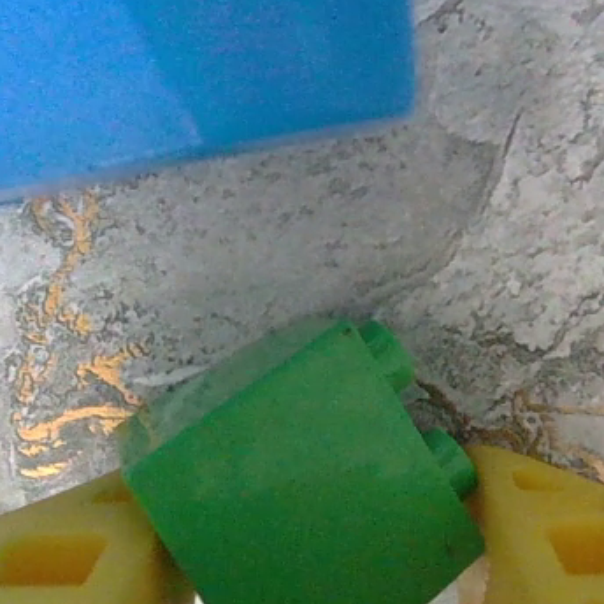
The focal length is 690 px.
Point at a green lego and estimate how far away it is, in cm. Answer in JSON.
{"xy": [283, 474], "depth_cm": 7.5}
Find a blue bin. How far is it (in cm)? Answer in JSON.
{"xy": [169, 28], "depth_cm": 9.0}
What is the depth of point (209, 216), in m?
0.095
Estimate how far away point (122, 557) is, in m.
0.066
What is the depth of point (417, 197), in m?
0.092
